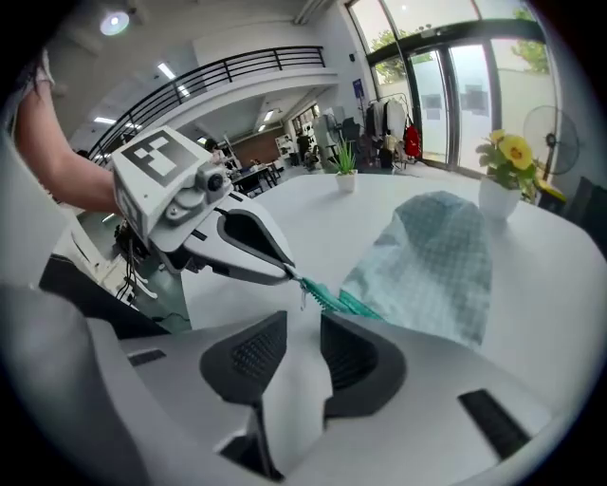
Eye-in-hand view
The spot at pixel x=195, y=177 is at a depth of 104 mm.
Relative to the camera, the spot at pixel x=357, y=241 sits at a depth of 209 mm.
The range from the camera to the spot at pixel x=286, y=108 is 3994 mm.
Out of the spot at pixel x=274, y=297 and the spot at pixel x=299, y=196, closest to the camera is the spot at pixel x=274, y=297.
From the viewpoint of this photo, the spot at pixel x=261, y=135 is 4588 mm away.
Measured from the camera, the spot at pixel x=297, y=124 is 4512 mm away.
